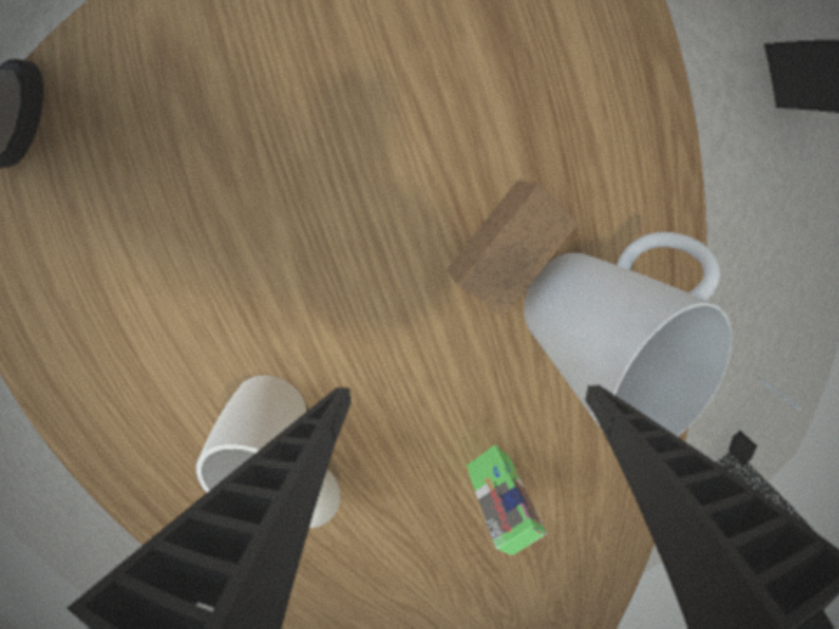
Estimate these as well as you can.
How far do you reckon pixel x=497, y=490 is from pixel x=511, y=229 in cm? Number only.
20.5
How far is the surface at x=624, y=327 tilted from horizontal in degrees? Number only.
87
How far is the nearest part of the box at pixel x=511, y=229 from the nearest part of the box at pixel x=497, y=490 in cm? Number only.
14.1
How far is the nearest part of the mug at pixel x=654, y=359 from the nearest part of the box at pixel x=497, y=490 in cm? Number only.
9.9
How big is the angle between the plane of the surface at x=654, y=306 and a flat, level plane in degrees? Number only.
87
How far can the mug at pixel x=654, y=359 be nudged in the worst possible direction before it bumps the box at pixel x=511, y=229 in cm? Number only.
1.6
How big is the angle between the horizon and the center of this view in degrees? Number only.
66
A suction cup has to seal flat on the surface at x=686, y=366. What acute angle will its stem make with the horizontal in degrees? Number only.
3
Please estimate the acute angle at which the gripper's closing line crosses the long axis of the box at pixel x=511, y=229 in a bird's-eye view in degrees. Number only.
51
